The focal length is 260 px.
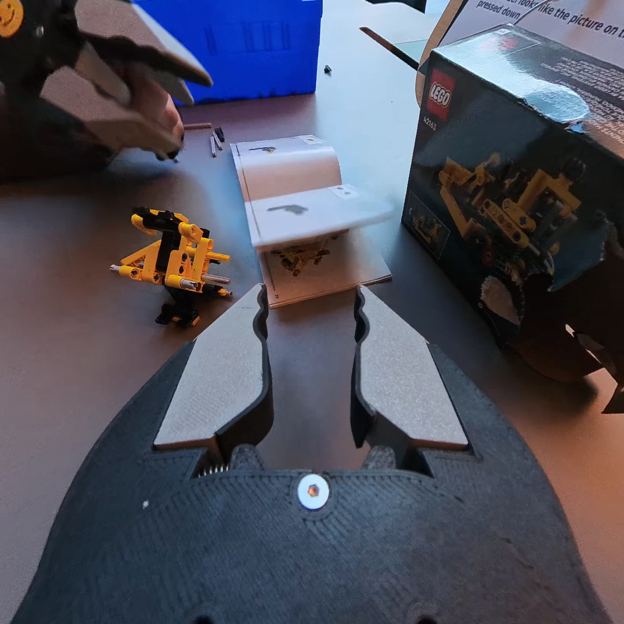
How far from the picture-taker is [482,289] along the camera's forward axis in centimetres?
17.1

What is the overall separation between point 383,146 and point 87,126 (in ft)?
0.930

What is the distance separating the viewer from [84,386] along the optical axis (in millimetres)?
171

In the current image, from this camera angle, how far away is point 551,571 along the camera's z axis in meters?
0.044

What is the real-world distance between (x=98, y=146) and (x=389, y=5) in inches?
30.83

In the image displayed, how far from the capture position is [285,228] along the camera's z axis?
191 millimetres

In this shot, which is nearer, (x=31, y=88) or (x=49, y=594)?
(x=49, y=594)

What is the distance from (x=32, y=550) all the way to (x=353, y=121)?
46.8 cm

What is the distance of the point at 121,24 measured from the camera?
0.159 meters

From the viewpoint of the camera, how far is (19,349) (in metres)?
0.185

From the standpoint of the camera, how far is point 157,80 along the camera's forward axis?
0.653 feet

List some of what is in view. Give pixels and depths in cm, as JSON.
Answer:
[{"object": "lego box", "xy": [506, 202], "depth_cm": 13.5}, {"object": "blue bin", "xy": [250, 44], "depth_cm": 32.7}, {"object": "open instruction booklet", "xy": [297, 189], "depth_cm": 24.8}]

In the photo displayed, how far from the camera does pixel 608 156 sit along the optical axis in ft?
0.294

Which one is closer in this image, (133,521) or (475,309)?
(133,521)

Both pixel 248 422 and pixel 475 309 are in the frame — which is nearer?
pixel 248 422

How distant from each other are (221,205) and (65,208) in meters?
0.158

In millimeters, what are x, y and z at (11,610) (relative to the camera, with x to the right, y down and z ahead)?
(-136, 135, 118)

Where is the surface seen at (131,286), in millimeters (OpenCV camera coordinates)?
(-147, -21, 213)
